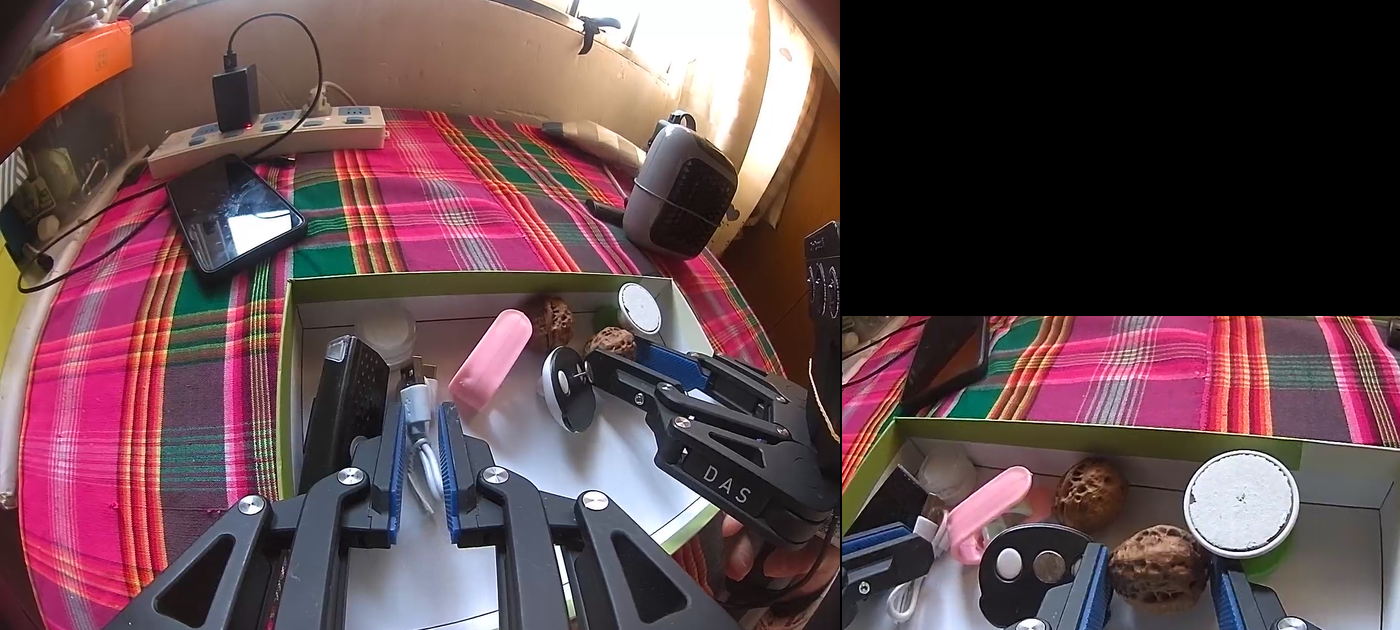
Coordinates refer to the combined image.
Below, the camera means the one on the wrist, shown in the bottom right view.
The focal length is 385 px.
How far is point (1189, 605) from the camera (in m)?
0.11
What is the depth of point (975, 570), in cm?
14.6
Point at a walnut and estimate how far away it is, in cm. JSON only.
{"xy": [1160, 576], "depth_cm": 10.6}
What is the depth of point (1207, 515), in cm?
10.9
